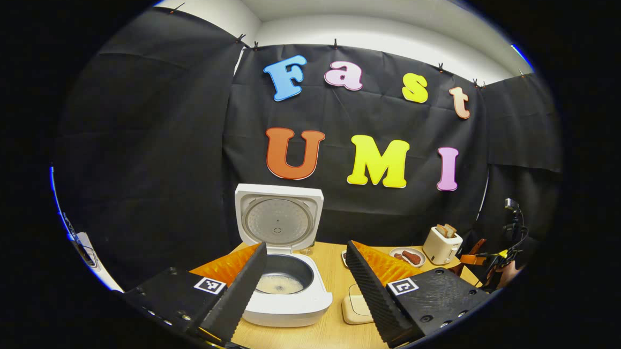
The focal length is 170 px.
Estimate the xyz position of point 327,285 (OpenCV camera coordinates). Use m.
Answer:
(0.055, 0.422, 0.461)

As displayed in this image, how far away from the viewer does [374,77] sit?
0.776 m

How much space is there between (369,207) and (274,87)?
0.919m

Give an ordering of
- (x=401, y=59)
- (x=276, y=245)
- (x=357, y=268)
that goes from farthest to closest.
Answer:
(x=401, y=59) > (x=276, y=245) > (x=357, y=268)

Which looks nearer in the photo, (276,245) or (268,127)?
(276,245)

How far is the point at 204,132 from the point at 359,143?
2.586 feet

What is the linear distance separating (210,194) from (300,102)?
0.732m

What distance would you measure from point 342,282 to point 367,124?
0.817m

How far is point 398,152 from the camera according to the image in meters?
0.809

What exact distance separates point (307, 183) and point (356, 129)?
0.408 meters

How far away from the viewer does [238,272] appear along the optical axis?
8.6cm

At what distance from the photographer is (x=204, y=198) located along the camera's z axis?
0.745m

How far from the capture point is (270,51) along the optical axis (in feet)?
2.643

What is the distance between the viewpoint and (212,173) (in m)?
0.793

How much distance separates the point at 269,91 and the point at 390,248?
1152 millimetres

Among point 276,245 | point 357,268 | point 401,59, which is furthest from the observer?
point 401,59

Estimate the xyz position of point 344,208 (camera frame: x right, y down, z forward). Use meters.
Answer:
(0.173, 0.200, 0.853)

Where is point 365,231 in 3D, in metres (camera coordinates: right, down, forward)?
(0.297, 0.354, 0.849)

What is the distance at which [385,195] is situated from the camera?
0.829 meters

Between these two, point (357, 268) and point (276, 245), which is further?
point (276, 245)

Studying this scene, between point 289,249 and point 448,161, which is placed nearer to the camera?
point 289,249

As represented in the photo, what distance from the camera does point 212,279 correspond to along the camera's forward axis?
6.6 centimetres

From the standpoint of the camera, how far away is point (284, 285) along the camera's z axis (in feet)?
1.367
